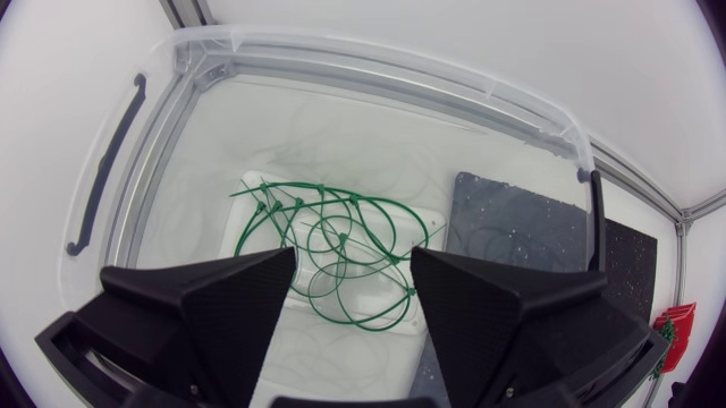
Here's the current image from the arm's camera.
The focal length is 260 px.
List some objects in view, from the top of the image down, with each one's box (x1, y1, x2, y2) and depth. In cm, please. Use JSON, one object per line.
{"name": "clear plastic bin", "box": [59, 26, 594, 407], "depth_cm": 28.6}
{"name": "dark gray mat", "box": [410, 172, 589, 408], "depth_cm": 25.2}

